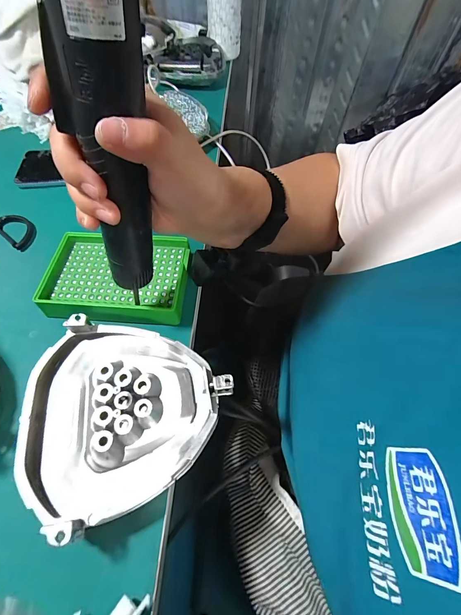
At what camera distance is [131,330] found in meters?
0.26

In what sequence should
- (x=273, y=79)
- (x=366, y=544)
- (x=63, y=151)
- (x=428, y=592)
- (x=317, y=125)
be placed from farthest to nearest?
(x=317, y=125), (x=273, y=79), (x=366, y=544), (x=428, y=592), (x=63, y=151)

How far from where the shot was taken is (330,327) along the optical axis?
0.872 ft

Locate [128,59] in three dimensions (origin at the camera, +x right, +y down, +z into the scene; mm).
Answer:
(-46, -111, 122)

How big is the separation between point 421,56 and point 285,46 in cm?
32.3

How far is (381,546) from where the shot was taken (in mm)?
200

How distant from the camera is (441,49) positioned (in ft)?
2.30

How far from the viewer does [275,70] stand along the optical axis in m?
0.73

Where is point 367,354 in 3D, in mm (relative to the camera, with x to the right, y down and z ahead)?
(99, 32, 231)

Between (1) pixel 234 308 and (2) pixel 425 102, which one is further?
(2) pixel 425 102

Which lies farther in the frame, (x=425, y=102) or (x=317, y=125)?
(x=317, y=125)

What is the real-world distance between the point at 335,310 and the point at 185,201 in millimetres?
156

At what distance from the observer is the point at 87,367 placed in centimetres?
25.0

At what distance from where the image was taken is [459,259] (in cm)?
18.0

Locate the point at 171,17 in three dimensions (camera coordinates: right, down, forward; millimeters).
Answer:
(-138, -681, 636)

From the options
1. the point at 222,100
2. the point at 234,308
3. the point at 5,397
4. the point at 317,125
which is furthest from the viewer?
the point at 317,125

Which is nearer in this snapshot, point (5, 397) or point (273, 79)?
point (5, 397)

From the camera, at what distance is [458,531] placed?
0.555 feet

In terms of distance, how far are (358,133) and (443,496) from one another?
0.74 m

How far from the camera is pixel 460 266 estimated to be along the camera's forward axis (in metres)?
0.18

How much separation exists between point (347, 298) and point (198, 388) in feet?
0.46

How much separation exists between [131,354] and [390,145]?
0.923 ft

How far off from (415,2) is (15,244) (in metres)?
1.05
